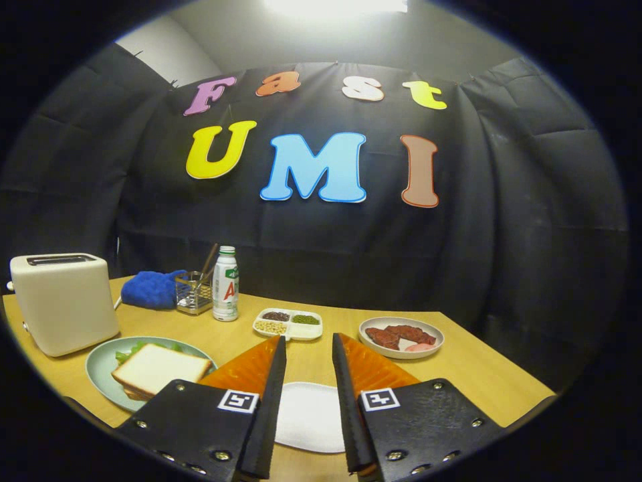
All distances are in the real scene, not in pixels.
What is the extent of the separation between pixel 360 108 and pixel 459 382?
994mm

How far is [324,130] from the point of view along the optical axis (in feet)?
2.321

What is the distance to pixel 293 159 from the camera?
2.314ft

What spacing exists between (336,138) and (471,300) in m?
0.842

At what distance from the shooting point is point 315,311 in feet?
2.052

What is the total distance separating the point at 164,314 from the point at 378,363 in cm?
53.2

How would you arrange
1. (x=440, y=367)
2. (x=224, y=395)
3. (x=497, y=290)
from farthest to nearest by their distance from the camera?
1. (x=497, y=290)
2. (x=440, y=367)
3. (x=224, y=395)

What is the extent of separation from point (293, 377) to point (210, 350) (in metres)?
0.166

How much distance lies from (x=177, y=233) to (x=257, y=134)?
532mm

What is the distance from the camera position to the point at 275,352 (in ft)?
0.367

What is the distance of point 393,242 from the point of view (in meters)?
0.691

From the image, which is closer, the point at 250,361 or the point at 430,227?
the point at 250,361

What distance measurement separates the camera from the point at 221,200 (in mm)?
715

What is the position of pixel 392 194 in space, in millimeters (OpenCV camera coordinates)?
(237, -177, 683)

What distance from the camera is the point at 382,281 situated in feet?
2.284

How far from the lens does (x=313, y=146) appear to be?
0.704 meters

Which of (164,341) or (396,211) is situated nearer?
(164,341)

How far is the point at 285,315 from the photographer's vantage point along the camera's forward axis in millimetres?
535

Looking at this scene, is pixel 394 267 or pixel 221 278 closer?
pixel 221 278

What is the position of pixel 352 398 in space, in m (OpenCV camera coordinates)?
(0.014, 0.072, 0.065)

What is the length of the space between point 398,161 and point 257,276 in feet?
2.174

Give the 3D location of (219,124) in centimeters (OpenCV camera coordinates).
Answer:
(-43.1, -58.7, 74.5)

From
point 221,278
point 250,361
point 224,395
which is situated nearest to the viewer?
point 224,395
